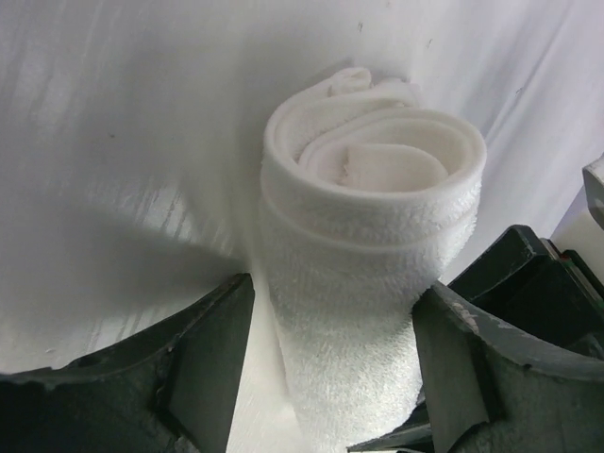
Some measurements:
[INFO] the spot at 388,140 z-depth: 127 millimeters
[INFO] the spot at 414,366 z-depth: 150 millimeters
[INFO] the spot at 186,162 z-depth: 110 millimeters
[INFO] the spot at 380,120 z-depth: 128 millimeters
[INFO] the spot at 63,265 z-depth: 101 millimeters
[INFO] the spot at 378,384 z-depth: 144 millimeters
